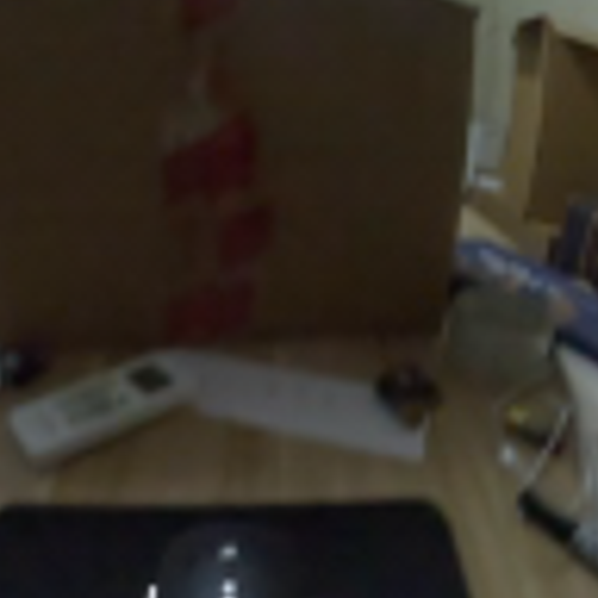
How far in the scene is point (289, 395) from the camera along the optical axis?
401 mm

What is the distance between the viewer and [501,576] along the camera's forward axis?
0.257 m

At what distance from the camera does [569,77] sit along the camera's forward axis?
168.0 cm

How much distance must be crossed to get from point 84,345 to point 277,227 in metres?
0.189

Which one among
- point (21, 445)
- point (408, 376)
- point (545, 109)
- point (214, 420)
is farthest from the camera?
point (545, 109)

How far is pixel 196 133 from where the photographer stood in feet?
1.246

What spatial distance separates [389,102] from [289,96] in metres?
0.077

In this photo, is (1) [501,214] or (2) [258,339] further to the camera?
(1) [501,214]

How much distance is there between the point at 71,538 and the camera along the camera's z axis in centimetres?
25.0

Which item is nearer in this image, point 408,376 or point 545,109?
point 408,376

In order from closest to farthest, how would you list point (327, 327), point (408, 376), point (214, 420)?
1. point (214, 420)
2. point (408, 376)
3. point (327, 327)

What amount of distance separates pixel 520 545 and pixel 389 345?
0.230m

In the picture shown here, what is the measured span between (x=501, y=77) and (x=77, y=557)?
3.806 m

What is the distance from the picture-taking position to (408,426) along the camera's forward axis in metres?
0.375

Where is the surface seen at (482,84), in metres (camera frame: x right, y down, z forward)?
(1.278, -1.505, 3.367)

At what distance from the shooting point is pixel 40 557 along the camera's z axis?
236 millimetres

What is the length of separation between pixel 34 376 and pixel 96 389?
73 millimetres

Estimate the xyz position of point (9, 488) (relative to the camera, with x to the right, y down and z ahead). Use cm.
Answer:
(-17.7, 11.2, 28.6)

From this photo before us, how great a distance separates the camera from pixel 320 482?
31.9cm

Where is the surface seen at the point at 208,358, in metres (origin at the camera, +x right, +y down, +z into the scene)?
(-0.074, 0.048, 0.442)

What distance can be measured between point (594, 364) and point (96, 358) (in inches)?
17.53

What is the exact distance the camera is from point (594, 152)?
1.792m
